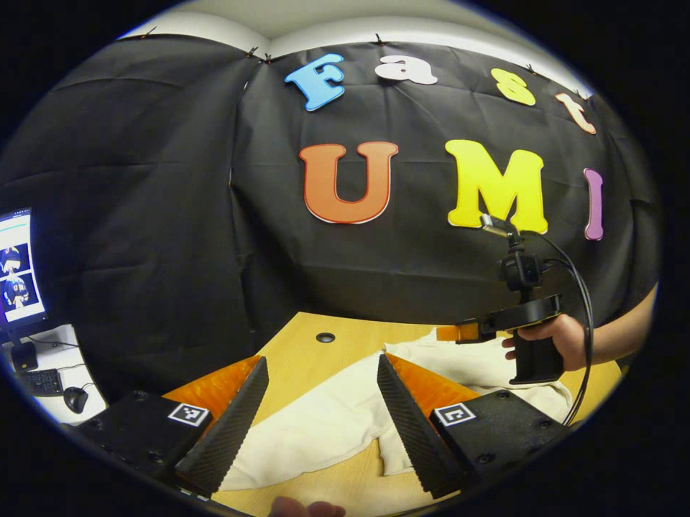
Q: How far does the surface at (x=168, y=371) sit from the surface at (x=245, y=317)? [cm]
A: 41
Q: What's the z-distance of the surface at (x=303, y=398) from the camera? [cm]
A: 33
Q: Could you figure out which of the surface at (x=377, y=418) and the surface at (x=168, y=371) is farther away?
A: surface at (x=168, y=371)
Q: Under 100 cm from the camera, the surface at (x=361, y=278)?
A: yes
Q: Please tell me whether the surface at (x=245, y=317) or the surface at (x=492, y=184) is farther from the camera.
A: surface at (x=245, y=317)
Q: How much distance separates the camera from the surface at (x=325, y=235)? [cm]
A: 71
